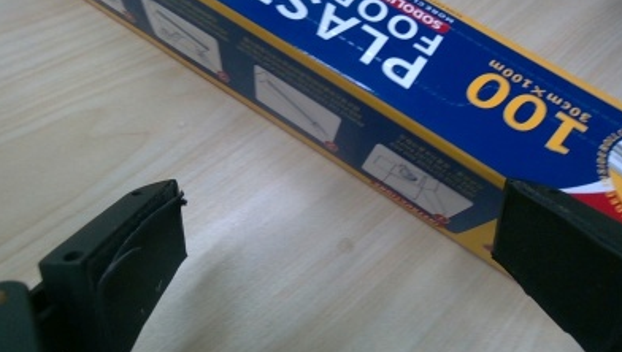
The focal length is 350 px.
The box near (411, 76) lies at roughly 4 in from the camera.
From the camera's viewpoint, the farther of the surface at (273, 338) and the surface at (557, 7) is the surface at (557, 7).
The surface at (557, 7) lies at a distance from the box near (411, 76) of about 7 in.
